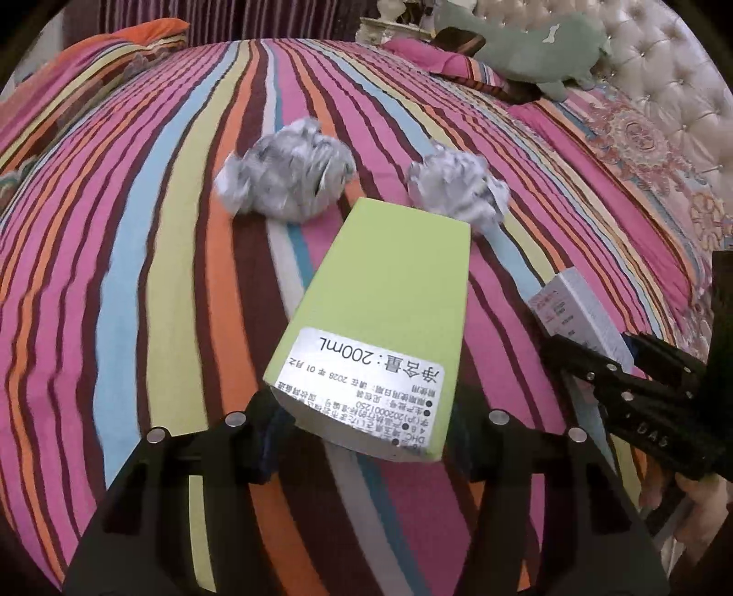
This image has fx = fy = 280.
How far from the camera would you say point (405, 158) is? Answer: Approx. 245 millimeters.
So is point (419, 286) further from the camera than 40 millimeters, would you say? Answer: Yep.
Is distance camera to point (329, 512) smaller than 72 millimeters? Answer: Nope.
